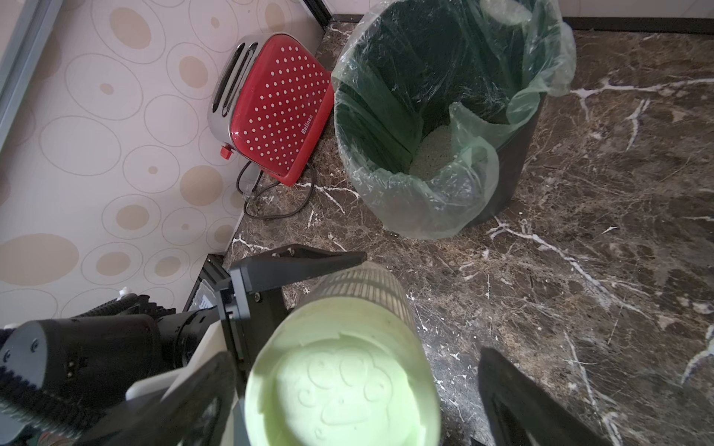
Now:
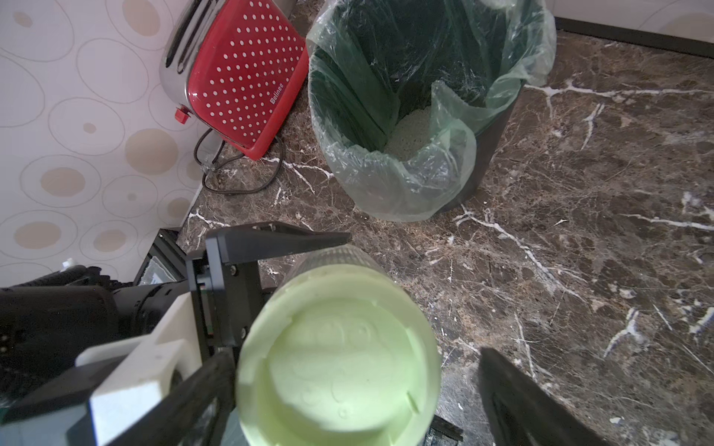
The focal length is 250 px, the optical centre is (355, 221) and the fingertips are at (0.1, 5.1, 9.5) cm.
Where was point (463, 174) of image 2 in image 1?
[487, 189]
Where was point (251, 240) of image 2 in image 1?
[272, 268]
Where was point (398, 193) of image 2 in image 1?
[423, 212]
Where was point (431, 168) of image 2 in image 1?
[454, 186]
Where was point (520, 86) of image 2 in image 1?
[539, 98]
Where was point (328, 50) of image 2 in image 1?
[351, 84]
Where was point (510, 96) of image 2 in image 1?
[531, 109]
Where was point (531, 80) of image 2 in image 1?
[552, 91]
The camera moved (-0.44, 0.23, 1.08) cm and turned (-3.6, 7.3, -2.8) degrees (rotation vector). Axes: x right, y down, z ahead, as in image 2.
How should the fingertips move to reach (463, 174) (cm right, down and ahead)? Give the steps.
In image 1: (487, 189)
Lens distortion: small
Corrected for the turn = (487, 189) rotated by (3.6, -7.3, 2.8) degrees = (451, 181)
Shift in x = 451 - 463 = -12 px
Pixels from centre = 451 - 355 = 96 px
Depth = (focal length × move right - pixels from centre × move ahead) / shift = (250 × (-0.44) - 96 × 1.08) / (-12) = (-110 - 103.68) / (-12) = -213.68 / (-12) = 17.8 cm
Right of the camera = (x - centre x) × depth / focal length = (463 - 355) × 17.8 / 250 = 7.7 cm
Down from the camera = (y - centre y) × depth / focal length = (174 - 221) × 17.8 / 250 = -3.3 cm
From the fingertips = (right, down, depth) - fingertips = (7.7, -3.3, 17.8) - (0.1, 5.1, 9.5) = (7.6, -8.4, 8.3) cm
Between the fingers? no
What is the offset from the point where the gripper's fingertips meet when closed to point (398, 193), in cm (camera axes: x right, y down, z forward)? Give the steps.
In image 1: (423, 212)
Lens distortion: small
Corrected for the turn = (423, 212) rotated by (3.6, -7.3, 2.8) degrees = (391, 199)
Shift in x = 391 - 398 = -7 px, too small to triangulate
Depth ≈ 20.7 cm
Right of the camera ≈ 3.6 cm
Down from the camera ≈ -2.1 cm
From the fingertips = (right, down, depth) - fingertips = (3.6, -2.1, 20.7) - (0.1, 5.1, 9.5) = (3.5, -7.2, 11.2) cm
Between the fingers? no
